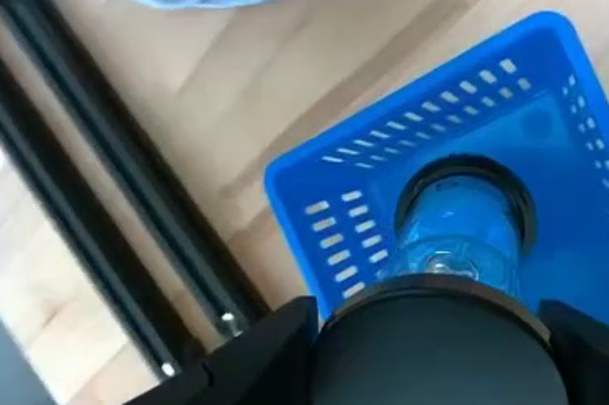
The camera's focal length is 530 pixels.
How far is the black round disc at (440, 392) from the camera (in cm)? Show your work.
Physical size ≈ 4.2 cm
Endpoints: (312, 392), (565, 392)
Apparent size = 565 - 312 = 253 px
Distance from the camera = focal length · physical size / apparent size = 530 · 4.2 / 253 = 8.8 cm
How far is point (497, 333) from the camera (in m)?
0.08
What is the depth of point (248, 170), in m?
0.26
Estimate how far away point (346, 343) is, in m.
0.09
